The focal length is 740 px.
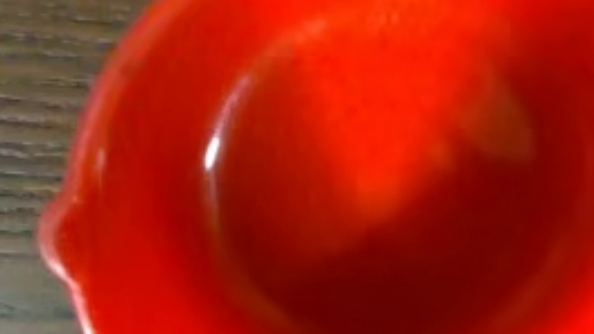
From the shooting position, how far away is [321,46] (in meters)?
0.083

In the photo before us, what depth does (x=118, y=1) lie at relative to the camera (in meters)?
0.088

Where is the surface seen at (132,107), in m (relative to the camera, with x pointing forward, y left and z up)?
(0.073, 0.016, 0.006)

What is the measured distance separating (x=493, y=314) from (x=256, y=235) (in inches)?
1.20

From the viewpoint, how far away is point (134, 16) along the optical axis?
8.9 cm

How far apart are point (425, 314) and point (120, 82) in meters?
0.044

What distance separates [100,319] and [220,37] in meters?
0.031

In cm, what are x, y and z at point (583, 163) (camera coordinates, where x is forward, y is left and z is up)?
(8.1, -3.3, 0.0)

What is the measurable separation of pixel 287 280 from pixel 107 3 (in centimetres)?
3.8

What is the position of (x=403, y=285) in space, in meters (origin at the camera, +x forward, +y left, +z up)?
(0.088, -0.013, -0.015)

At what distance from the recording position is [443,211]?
0.086 metres

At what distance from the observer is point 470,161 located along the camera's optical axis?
3.35 inches

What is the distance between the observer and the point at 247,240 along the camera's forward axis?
8.8 cm

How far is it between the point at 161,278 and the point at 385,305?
27mm

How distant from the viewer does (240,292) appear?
0.088m

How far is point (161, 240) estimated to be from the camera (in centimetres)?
8.0

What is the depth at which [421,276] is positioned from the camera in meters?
0.088
